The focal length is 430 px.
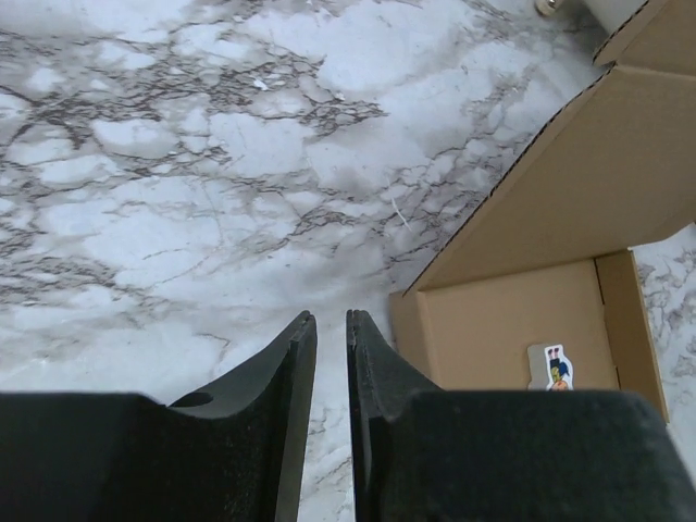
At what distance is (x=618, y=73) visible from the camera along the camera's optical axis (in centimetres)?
13.2

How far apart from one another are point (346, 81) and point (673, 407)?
15.28 inches

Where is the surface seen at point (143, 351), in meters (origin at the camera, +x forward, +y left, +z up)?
(0.200, 0.099, -0.040)

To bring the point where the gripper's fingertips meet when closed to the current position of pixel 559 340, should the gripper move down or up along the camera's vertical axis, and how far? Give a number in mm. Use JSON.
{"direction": "down", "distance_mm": 36}

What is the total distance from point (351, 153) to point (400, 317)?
4.43 inches

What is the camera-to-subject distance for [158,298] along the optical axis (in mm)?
209

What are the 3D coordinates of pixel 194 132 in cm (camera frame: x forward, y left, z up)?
(23.8, 8.9, 7.6)

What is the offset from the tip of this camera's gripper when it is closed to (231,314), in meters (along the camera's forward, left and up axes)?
(0.073, 0.056, -0.007)

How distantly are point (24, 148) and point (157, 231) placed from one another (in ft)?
0.227

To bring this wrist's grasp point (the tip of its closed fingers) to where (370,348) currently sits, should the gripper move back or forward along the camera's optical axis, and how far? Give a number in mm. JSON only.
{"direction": "back", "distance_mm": 45}

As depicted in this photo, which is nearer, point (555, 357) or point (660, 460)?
point (660, 460)

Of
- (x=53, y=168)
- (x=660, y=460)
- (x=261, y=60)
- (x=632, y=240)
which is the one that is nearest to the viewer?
(x=660, y=460)

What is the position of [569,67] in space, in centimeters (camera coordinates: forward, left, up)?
(43.1, -22.2, 20.3)

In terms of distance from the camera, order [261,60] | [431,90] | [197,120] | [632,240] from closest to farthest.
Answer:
[197,120]
[261,60]
[632,240]
[431,90]

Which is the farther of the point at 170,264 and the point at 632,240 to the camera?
the point at 632,240

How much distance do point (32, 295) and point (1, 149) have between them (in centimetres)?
7.0

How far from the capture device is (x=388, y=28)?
329 mm

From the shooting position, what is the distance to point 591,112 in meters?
0.144

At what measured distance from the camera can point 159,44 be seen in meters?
0.242

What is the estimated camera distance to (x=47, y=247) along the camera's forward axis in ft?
0.635

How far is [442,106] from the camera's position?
1.092ft

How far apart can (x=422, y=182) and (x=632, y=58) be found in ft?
0.586

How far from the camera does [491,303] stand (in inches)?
11.34

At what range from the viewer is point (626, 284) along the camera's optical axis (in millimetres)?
322

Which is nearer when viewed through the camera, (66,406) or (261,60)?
(66,406)

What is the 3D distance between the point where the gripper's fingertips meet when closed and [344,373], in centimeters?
10.2

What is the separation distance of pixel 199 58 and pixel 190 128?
48 millimetres
